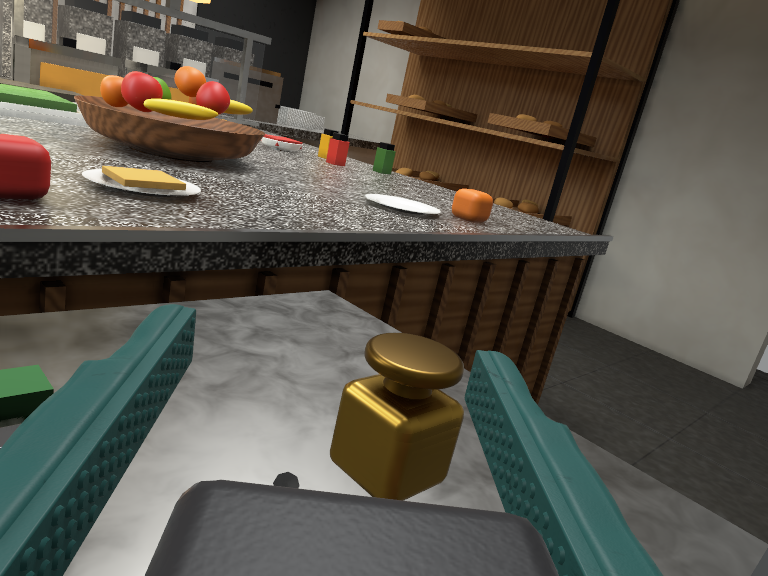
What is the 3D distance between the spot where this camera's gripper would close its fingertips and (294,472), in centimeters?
43.2

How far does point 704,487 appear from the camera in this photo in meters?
2.411

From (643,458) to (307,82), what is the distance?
569.2cm

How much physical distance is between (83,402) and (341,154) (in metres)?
2.776

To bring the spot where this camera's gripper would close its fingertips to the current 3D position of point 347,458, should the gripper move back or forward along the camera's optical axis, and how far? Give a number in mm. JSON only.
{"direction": "forward", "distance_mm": 152}

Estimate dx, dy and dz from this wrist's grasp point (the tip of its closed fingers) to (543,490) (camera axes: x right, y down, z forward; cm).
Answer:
(4.5, 1.9, -5.8)

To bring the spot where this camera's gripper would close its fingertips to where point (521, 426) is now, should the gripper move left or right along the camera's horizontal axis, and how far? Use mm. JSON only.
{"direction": "right", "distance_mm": 46}

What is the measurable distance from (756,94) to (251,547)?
4438 mm

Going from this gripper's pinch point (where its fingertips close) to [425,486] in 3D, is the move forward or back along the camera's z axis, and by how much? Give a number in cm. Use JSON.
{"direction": "forward", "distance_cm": 15.2}

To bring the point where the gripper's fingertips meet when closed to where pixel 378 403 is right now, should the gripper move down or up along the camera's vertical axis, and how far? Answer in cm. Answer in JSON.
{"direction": "down", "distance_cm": 4.2}

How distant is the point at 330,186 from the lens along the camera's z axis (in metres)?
2.065

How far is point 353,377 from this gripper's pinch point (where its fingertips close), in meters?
0.626

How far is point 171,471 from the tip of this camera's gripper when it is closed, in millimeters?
427

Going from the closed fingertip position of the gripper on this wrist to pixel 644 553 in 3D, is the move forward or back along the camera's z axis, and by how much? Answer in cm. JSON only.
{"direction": "back", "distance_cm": 7.1}

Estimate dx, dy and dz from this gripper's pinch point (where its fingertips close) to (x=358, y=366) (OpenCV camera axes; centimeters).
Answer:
(-2.3, 9.4, 65.3)

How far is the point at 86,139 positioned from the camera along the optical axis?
1.895m

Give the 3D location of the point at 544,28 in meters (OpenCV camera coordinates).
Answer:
(1.254, -2.027, 4.439)

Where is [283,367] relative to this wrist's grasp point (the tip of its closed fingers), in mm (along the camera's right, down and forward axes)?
(-122, 88, 601)

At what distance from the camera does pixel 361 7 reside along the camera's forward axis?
6.043 metres

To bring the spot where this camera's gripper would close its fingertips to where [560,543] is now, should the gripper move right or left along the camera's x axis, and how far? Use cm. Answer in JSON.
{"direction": "right", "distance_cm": 4.5}
